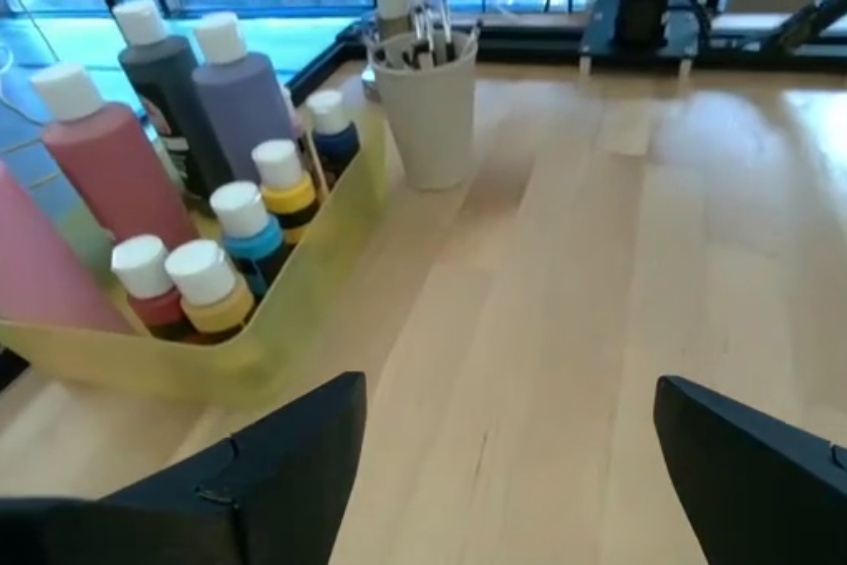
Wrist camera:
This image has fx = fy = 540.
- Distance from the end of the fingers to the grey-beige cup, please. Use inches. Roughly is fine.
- 13 in
